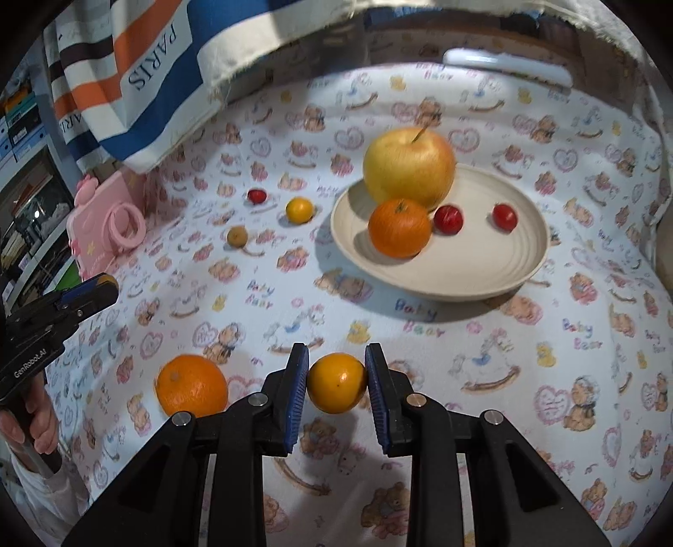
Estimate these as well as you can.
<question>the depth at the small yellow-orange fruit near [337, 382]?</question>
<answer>approximately 0.103 m</answer>
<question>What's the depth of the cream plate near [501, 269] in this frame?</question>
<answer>approximately 0.172 m</answer>
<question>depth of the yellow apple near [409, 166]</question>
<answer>approximately 0.186 m</answer>
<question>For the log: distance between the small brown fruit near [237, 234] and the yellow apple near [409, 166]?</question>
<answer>approximately 0.185 m</answer>
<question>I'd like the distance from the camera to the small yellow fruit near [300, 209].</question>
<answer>approximately 0.259 m</answer>
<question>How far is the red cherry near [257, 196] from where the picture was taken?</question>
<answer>approximately 0.321 m</answer>
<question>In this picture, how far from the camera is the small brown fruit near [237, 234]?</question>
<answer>approximately 0.258 m</answer>
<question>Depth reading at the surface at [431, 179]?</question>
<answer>approximately 0.189 m</answer>
